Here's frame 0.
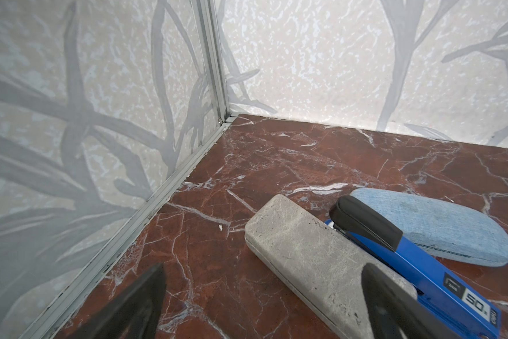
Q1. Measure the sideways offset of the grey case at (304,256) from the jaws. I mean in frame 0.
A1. 0.040 meters right

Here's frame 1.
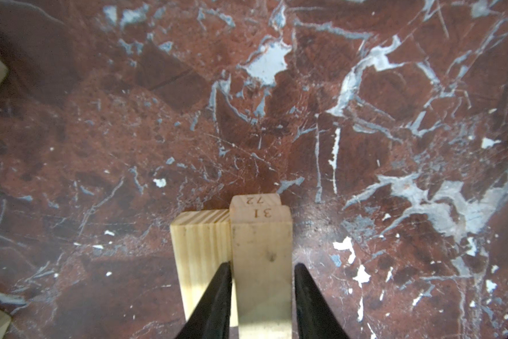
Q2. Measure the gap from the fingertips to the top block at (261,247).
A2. Approximately 0.025 meters

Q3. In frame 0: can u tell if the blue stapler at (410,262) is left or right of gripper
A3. Right

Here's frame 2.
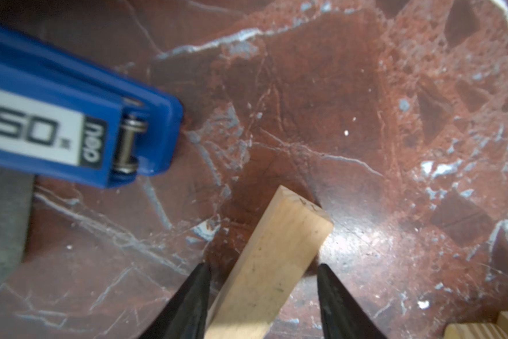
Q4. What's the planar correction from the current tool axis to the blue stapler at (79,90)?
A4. 0.046 meters left, 0.081 meters up

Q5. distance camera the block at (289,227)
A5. Approximately 0.077 meters

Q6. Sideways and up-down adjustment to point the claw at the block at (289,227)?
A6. 0.010 meters right, 0.033 meters up

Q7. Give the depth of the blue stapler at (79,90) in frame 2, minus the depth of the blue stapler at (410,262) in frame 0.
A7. -0.124 meters

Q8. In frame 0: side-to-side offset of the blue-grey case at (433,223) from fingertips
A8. 0.183 meters right

